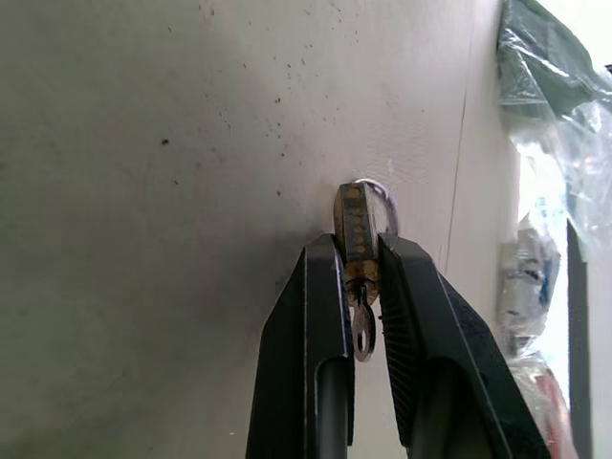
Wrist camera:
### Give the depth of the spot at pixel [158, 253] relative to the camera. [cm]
roughly 7.2 centimeters

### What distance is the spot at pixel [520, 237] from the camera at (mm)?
roughly 397 millimeters

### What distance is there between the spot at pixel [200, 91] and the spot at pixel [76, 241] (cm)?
roughly 3.9 centimeters

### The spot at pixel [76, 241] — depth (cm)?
roughly 6.1 centimeters

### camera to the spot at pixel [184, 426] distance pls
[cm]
roughly 7.1 centimeters

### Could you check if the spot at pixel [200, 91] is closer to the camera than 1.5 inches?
no

